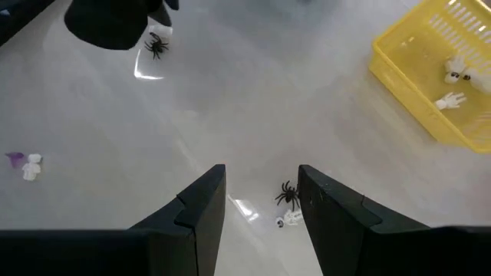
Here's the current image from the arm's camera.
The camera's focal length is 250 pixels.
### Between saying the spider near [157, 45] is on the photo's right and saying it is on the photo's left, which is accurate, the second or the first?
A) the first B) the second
B

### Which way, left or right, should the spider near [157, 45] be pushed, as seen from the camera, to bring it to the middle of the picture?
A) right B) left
A

